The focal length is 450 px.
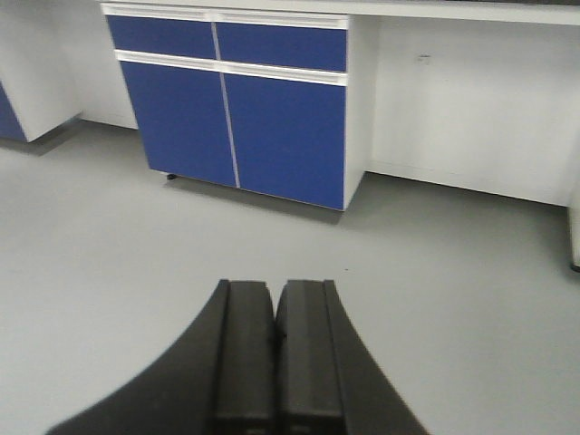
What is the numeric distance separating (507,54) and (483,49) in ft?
0.220

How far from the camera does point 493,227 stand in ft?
4.865

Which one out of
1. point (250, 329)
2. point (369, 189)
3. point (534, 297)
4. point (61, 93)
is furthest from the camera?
point (61, 93)

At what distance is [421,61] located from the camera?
56.07 inches

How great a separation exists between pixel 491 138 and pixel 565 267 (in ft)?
1.469

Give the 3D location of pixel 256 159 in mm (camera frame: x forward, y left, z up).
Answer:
(1449, 76, 125)

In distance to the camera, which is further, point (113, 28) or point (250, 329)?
point (113, 28)

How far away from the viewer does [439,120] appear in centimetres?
150.1

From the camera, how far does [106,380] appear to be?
43.96 inches

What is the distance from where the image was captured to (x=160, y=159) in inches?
64.11

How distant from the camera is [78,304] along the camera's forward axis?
1.338 meters

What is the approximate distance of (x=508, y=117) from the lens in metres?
1.416

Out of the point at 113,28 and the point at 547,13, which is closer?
the point at 547,13

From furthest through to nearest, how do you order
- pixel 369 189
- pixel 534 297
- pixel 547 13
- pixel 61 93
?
pixel 61 93 > pixel 369 189 > pixel 534 297 > pixel 547 13

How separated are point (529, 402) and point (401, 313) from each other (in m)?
0.349

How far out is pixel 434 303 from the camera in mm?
1257

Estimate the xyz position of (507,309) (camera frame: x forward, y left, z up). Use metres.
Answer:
(1.223, -0.617, -0.304)

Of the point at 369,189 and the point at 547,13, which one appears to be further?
the point at 369,189

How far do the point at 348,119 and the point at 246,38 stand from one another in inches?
14.11

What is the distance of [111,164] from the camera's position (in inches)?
79.35

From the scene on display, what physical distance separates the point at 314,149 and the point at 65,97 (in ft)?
4.665

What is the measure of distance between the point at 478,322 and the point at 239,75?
946 millimetres

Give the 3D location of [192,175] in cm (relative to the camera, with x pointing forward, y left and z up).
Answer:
(161.4, 31.4, 8.0)
